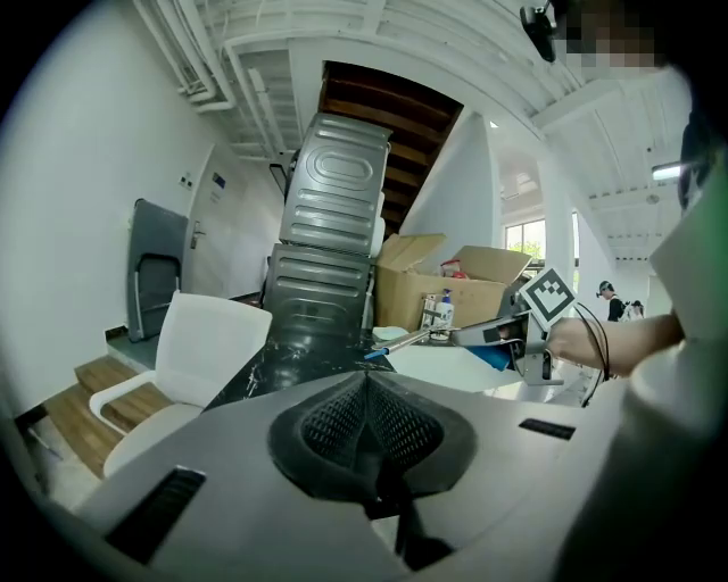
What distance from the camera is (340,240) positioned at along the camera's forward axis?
0.87 metres

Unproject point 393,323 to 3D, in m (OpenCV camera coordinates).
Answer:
(0.130, 0.158, 0.788)

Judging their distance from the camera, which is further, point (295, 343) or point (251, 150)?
point (251, 150)

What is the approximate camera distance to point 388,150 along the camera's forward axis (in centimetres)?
95.9

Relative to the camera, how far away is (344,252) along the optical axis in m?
0.89

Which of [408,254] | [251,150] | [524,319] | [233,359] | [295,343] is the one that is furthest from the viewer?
[251,150]

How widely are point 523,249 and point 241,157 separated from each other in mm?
6117

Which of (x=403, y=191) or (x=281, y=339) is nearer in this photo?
(x=281, y=339)

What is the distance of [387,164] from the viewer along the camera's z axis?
1769mm

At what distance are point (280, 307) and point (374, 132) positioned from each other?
1.19 m

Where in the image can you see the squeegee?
[414,337]

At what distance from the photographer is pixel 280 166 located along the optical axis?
2.22m

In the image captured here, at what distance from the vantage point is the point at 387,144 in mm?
905

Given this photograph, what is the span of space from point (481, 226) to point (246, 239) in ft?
12.04

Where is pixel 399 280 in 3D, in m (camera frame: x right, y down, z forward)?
(0.151, -0.041, 0.736)

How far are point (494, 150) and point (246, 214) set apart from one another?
12.235ft

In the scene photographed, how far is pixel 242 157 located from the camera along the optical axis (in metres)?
2.02

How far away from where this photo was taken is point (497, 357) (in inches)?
8.97
